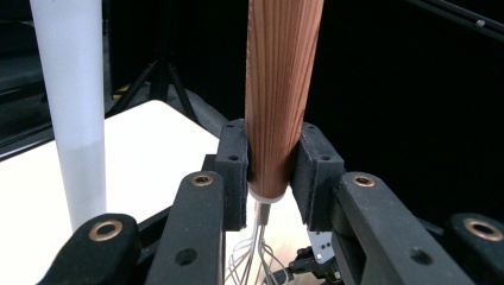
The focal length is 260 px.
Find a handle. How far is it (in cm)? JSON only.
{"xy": [284, 20], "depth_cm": 6.9}
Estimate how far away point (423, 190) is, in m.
1.093
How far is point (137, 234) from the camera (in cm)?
6.1
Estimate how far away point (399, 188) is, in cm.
114.5
